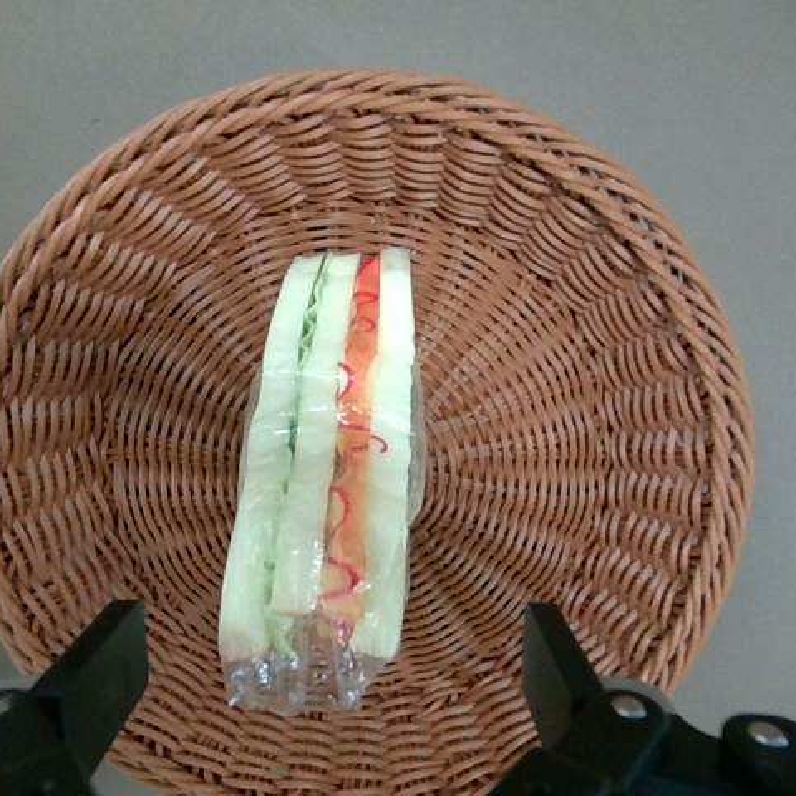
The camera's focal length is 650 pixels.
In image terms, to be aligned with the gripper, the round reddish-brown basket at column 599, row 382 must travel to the left.
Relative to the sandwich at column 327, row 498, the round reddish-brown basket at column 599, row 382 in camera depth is farther.
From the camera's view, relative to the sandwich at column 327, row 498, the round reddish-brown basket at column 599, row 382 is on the right.
